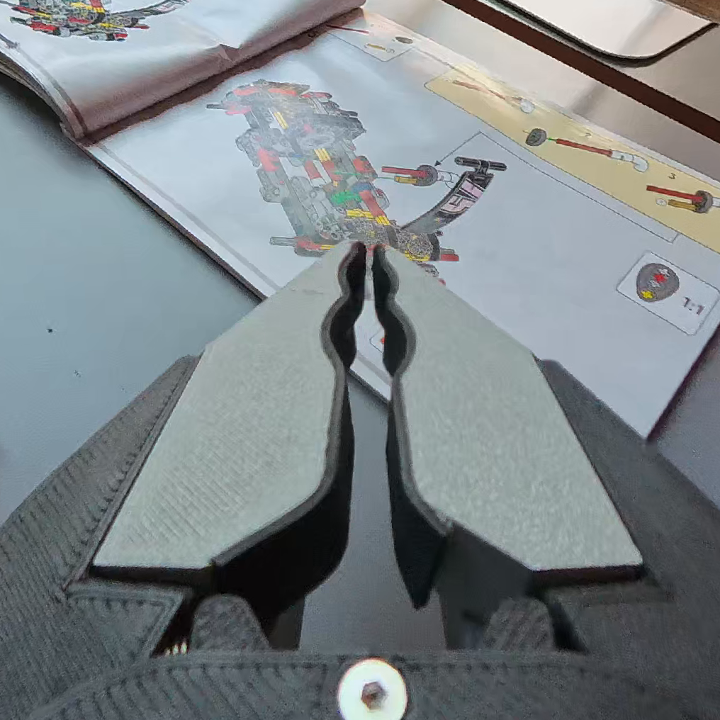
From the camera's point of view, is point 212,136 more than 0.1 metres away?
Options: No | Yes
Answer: Yes
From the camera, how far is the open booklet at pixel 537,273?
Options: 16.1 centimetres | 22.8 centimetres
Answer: 22.8 centimetres
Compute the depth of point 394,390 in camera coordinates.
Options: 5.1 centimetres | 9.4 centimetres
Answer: 9.4 centimetres
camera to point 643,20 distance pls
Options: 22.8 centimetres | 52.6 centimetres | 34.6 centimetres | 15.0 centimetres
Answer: 34.6 centimetres
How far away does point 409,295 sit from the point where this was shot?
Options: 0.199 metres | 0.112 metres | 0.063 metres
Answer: 0.112 metres
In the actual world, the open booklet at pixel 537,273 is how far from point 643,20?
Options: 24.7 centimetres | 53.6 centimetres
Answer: 24.7 centimetres
